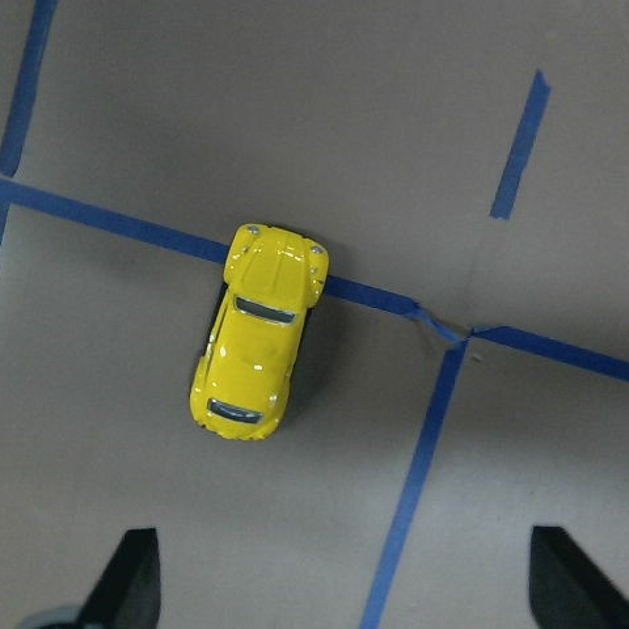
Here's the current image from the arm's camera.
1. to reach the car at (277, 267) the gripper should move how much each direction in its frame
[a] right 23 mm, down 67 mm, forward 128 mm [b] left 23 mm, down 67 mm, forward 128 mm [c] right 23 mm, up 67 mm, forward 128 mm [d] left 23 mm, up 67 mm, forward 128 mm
[d] left 23 mm, up 67 mm, forward 128 mm
